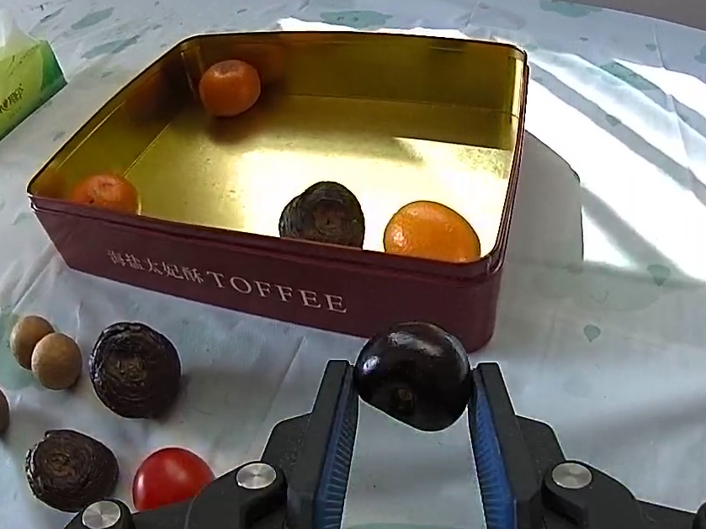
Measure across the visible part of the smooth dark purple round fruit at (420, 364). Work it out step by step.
Real size ≈ 2.3 cm
Endpoints: (394, 418), (439, 327)
Size in the image = √((439 - 394)² + (418 - 327)²) = 102 px
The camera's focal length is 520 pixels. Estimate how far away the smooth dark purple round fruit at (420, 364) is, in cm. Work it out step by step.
Depth = focal length · real size / size in the image = 520 · 2.3 / 102 = 11.7 cm
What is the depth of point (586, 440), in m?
0.172
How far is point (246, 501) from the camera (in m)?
0.070
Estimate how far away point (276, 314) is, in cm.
21.1
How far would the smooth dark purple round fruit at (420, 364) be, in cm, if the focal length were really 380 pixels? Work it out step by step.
Depth = focal length · real size / size in the image = 380 · 2.3 / 102 = 8.6 cm
